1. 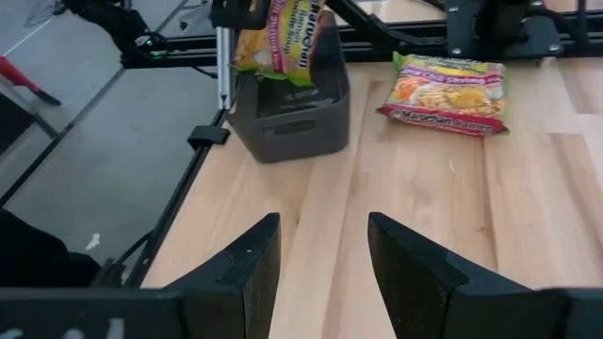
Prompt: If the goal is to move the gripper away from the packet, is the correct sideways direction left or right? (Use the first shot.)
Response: left

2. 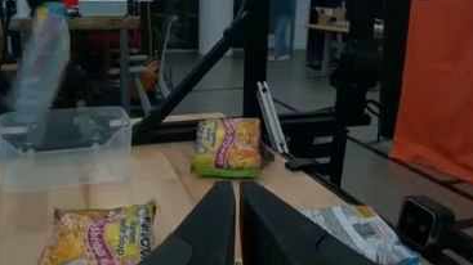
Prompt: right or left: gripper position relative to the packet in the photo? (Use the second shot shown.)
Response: right

